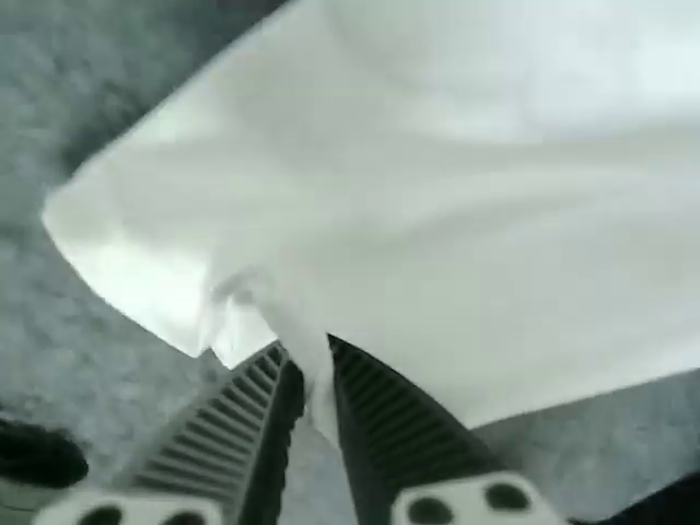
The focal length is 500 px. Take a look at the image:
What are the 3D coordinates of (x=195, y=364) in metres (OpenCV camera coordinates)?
(-0.052, 0.038, 0.179)

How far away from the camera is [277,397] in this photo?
0.103 meters

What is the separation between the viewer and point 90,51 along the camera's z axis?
0.415ft

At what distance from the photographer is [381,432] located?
0.095m

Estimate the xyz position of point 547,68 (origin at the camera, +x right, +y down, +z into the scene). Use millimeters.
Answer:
(59, -55, 143)

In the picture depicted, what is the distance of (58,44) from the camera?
12.5cm

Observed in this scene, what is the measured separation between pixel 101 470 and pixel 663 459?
0.258 metres

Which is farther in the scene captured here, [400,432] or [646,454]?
[646,454]

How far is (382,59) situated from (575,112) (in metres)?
0.059

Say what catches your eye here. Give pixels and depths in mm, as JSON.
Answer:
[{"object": "shirt", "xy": [438, 197], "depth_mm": 151}]

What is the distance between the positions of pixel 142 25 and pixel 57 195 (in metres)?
0.054

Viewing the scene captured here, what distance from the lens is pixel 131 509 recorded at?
7.2 centimetres

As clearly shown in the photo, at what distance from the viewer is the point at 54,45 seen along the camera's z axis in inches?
4.91

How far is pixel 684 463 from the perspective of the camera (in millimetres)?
246

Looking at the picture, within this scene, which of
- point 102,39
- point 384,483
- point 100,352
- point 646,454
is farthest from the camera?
point 646,454

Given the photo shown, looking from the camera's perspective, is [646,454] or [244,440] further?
[646,454]

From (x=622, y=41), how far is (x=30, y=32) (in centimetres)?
15.9

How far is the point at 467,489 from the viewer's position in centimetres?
7.5
